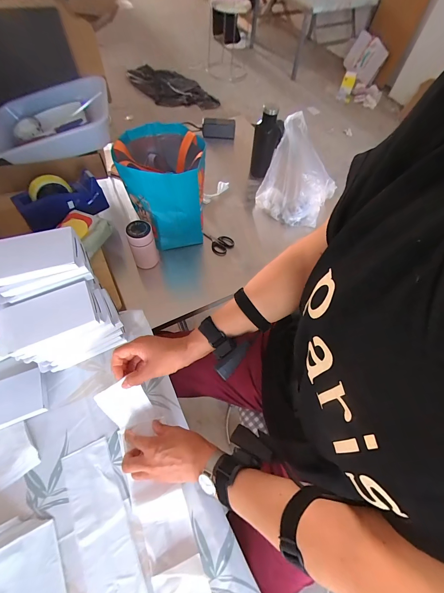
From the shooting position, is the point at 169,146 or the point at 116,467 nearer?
the point at 116,467

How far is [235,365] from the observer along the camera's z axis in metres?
0.416

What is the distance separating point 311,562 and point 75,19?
124.7 cm

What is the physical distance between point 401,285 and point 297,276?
0.648ft

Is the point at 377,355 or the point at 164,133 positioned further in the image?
the point at 164,133

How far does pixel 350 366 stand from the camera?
23.8cm

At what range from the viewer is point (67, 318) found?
18.02 inches

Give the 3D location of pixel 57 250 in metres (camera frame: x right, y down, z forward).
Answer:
(-0.295, -0.083, 0.477)

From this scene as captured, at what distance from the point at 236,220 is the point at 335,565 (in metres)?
0.786

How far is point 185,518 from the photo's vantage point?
44.1cm

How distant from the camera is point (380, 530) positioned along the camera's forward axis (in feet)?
0.854

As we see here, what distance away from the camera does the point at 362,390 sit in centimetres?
22.5

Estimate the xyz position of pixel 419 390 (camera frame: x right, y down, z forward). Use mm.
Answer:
(134, 64, 181)

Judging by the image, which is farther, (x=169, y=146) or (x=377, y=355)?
(x=169, y=146)

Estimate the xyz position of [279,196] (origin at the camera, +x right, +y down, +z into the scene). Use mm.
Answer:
(188, -328, 873)

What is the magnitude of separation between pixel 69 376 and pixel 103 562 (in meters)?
0.310

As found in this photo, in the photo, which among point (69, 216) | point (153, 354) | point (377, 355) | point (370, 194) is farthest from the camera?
point (69, 216)

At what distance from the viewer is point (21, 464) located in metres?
0.462

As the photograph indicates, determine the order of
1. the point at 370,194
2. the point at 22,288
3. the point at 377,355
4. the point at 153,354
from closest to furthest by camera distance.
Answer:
the point at 377,355
the point at 370,194
the point at 153,354
the point at 22,288

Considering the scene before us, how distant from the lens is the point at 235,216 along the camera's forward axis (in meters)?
0.868

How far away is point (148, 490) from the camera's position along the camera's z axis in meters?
0.452

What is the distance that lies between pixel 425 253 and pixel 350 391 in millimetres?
129

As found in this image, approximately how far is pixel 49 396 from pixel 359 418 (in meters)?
0.554
